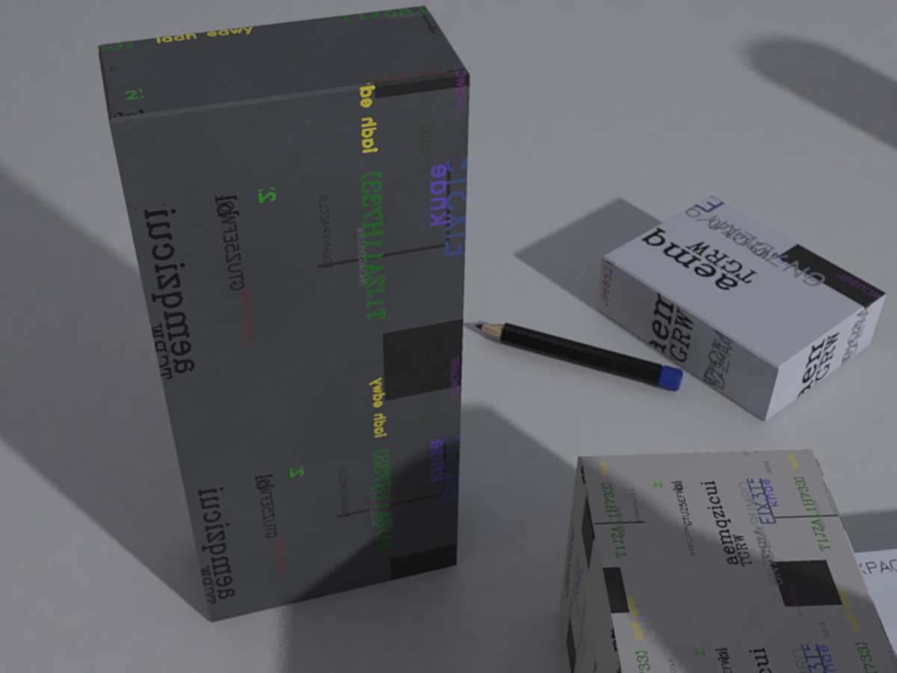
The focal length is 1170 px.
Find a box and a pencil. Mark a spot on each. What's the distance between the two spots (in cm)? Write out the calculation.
Box: at (738, 304), depth ≈ 45.5 cm
Pencil: at (585, 355), depth ≈ 46.3 cm
Offset in the image plane ≈ 6.2 cm
Depth offset = 46.3 - 45.5 = 0.8 cm
Total distance = √(offset in the image plane² + depth offset²) = √(6.2² + 0.8²) = 6.3 cm
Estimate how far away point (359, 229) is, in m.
0.29
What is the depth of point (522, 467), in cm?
42.7
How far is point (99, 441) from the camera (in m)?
0.43
